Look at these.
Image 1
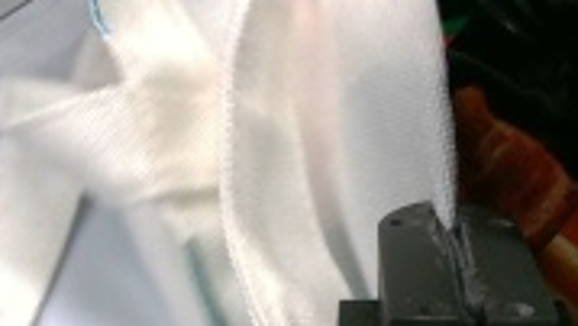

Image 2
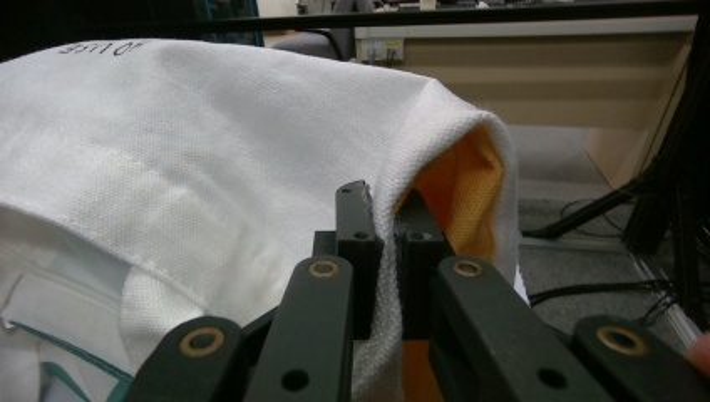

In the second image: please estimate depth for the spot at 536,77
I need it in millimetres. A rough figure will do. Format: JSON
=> {"value_mm": 1399}
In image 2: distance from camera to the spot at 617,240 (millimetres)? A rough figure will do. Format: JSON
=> {"value_mm": 1343}
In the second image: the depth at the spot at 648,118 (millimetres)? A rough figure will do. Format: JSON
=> {"value_mm": 1397}
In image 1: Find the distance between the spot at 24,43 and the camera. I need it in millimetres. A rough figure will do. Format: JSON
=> {"value_mm": 272}
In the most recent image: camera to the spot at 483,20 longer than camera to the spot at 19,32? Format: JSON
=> {"value": false}
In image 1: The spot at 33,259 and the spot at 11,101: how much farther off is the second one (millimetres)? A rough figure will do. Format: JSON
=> {"value_mm": 50}
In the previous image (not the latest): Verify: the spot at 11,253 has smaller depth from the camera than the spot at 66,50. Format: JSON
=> {"value": true}
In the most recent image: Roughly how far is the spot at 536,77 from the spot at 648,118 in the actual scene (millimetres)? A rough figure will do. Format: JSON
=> {"value_mm": 462}
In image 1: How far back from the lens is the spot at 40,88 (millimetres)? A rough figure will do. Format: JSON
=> {"value_mm": 249}
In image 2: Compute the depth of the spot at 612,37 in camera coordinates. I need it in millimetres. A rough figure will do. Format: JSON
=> {"value_mm": 1280}
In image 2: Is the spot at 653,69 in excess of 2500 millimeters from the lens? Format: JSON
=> {"value": false}
